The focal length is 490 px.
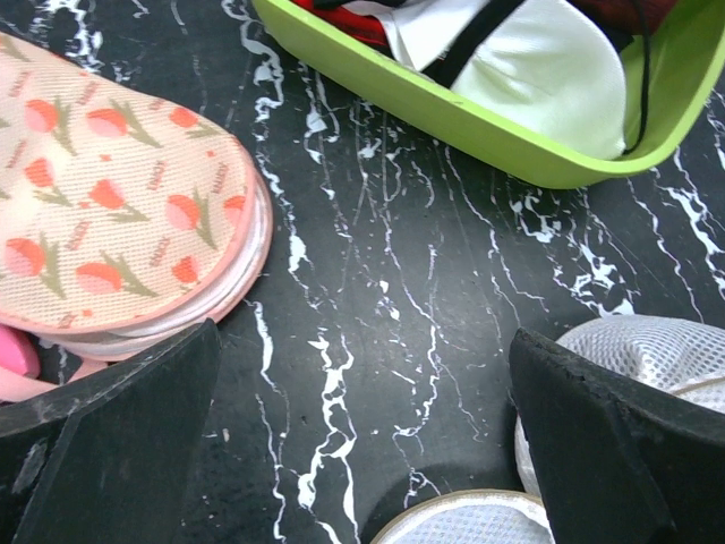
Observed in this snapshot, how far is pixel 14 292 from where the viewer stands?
30.0cm

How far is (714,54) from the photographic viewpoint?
341 mm

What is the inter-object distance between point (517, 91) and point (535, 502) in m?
0.276

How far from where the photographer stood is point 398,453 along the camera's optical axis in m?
0.323

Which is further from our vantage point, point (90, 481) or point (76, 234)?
point (76, 234)

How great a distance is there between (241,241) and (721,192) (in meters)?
0.389

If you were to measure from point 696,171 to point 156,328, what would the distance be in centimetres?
43.8

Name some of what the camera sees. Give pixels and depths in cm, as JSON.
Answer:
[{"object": "lime-green plastic tray", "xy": [429, 113], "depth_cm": 34.6}]

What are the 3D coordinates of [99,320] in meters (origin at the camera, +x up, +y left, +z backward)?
(-0.030, 0.161, -0.299)

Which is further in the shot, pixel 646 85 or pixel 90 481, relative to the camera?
pixel 646 85

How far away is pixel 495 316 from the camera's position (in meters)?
0.356

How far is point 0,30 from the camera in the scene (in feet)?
1.296

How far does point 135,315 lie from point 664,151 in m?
0.353

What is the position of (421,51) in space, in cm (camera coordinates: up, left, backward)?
(14.8, -4.0, -32.9)

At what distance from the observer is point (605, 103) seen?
343 mm

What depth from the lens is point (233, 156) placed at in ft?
1.113

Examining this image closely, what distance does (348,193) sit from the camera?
37.6 centimetres

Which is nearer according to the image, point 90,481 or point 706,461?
point 706,461
